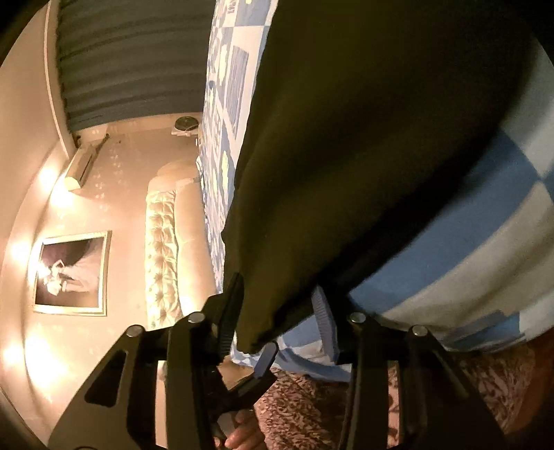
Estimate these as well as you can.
pixel 188,324 depth value ... 7 cm
pixel 100,261 z-depth ... 149 cm
pixel 150,74 depth ... 191 cm
